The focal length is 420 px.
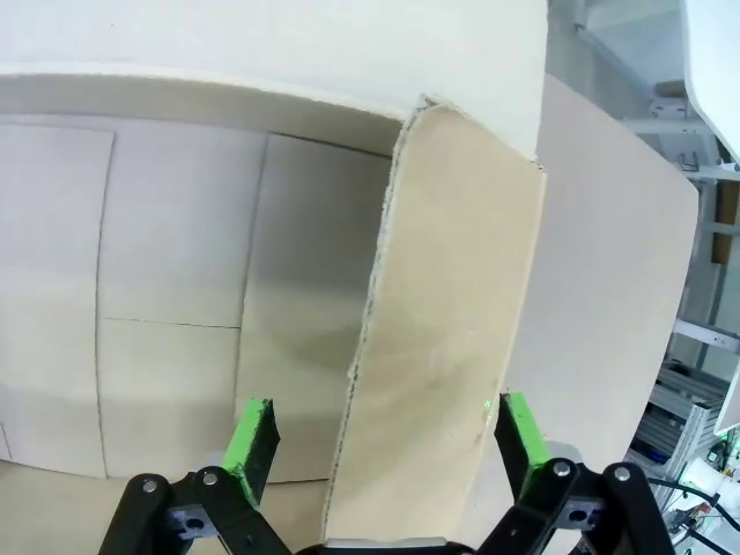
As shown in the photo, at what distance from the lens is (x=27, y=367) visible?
0.207 meters

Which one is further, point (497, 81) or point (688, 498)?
point (688, 498)

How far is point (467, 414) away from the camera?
187 mm

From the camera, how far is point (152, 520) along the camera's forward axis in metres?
0.079

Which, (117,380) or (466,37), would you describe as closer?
(466,37)

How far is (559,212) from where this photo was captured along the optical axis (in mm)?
336

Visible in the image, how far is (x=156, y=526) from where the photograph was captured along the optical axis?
0.080 metres

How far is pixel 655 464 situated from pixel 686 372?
2.598ft

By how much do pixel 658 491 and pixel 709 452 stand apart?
0.272 metres

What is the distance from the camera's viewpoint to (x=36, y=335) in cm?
20.7

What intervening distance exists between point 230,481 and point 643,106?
1974mm

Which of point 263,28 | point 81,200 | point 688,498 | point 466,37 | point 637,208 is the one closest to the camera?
point 263,28

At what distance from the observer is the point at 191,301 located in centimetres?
24.2

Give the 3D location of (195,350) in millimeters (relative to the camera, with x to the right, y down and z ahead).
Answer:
(-112, 39, 250)

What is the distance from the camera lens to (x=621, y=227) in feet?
1.230

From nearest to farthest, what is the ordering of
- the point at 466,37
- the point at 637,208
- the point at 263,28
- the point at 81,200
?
1. the point at 263,28
2. the point at 466,37
3. the point at 81,200
4. the point at 637,208

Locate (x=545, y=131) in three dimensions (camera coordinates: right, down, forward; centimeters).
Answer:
(14.7, -13.3, 31.4)

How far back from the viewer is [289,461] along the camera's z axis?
29.0 centimetres

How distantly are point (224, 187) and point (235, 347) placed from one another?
101 millimetres

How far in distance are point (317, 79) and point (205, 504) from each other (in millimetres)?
151

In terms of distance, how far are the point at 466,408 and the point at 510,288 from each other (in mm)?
59

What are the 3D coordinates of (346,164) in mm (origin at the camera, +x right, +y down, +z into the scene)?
(-15, -78, 254)

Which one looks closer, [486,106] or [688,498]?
[486,106]
